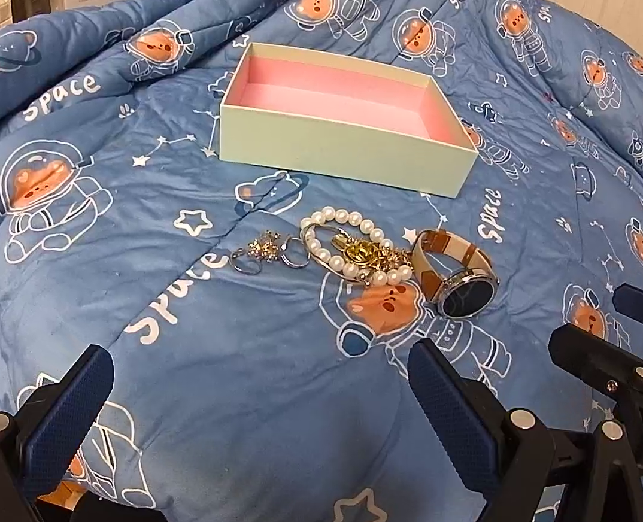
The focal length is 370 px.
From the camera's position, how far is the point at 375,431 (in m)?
0.16

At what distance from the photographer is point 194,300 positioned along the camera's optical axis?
7.10 inches

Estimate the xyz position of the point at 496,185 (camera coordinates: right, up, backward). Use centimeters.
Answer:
(17.2, 6.9, -32.3)

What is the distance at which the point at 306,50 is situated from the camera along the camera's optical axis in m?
0.33

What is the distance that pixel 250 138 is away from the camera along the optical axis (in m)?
0.25

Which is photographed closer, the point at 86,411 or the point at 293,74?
the point at 86,411

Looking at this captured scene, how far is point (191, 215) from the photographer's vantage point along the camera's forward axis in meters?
0.22

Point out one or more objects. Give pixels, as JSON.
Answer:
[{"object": "pink-lined box", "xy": [346, 123]}]

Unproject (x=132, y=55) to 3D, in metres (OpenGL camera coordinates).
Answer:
(-0.175, 0.197, -0.277)

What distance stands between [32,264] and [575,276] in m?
0.41

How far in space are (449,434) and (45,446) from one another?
98mm

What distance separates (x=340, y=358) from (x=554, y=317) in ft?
0.58

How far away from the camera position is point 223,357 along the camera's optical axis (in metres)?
0.16

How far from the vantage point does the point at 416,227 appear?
0.26 meters

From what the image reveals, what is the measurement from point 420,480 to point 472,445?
92 mm

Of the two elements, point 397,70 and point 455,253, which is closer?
point 455,253

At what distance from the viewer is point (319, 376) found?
170 millimetres

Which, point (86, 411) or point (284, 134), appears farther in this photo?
point (284, 134)
